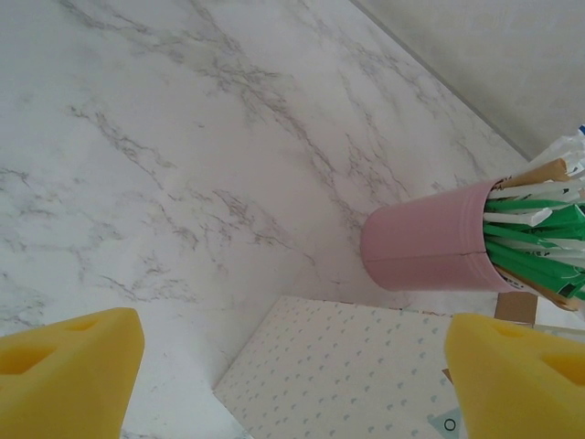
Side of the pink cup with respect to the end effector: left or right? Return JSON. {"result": "right"}
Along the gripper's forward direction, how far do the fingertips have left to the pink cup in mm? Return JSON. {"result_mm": 221}
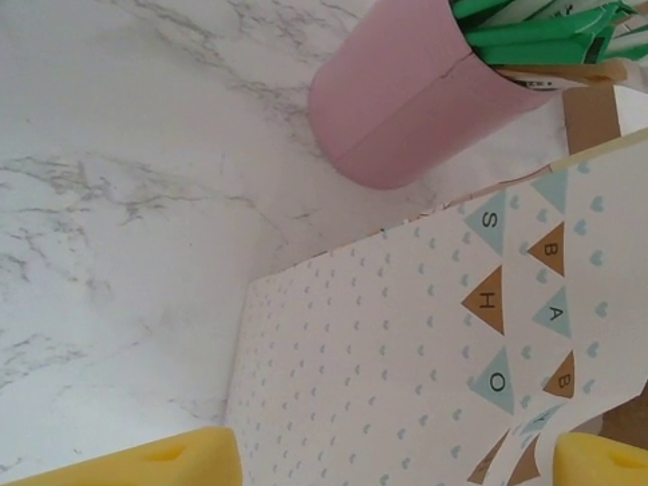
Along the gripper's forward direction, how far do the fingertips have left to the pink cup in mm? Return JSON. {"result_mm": 230}
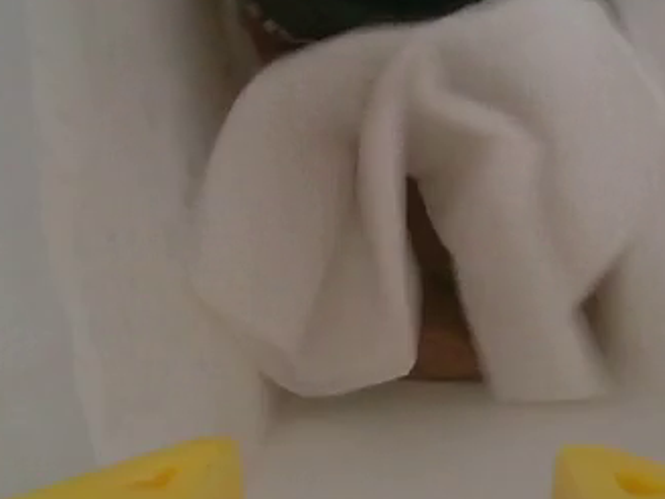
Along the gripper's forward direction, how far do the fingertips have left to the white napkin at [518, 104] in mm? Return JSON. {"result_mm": 125}
